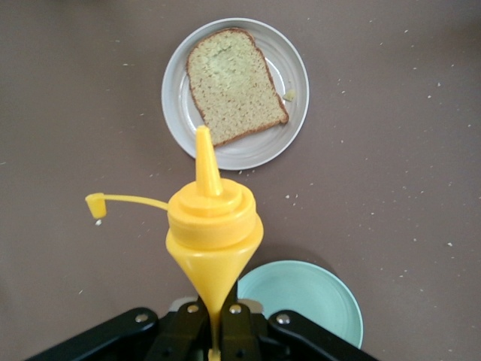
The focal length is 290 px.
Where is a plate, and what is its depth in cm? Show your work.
Location: (297, 286)
Opposite edges: (245, 276), (361, 314)
Span in the image = sqrt((361 - 245)**2 + (314 - 276)**2) = 122 px
Actual span ~ 16.6 cm
Distance from the camera = focal length * actual span / span in the image = 290 * 16.6 / 122 = 39.5 cm
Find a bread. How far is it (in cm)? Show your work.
Location: (237, 101)
Opposite edges: (210, 34), (251, 132)
Span in the image = sqrt((251 - 210)**2 + (132 - 34)**2) = 106 px
Actual span ~ 13.8 cm
Distance from the camera = focal length * actual span / span in the image = 290 * 13.8 / 106 = 37.8 cm
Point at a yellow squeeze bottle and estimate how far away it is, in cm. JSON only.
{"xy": [216, 231], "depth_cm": 11.3}
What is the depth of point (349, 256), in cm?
41.4
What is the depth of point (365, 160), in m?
0.399
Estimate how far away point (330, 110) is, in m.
0.398
